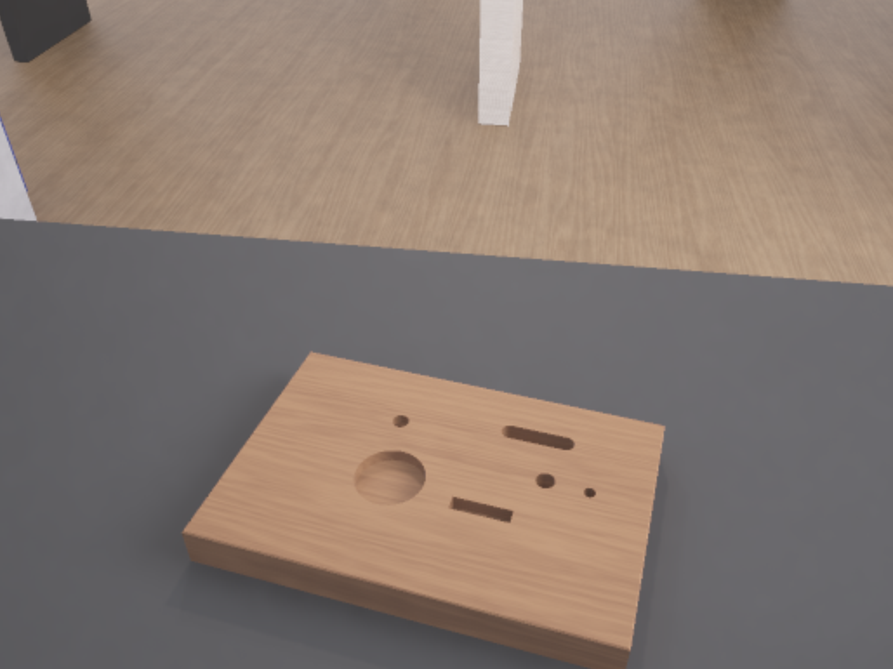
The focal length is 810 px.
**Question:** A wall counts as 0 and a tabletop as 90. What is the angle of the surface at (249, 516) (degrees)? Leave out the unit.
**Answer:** 90

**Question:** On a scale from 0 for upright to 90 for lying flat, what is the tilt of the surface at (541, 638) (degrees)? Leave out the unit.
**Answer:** 0

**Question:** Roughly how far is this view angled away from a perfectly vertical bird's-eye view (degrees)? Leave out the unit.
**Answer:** 51

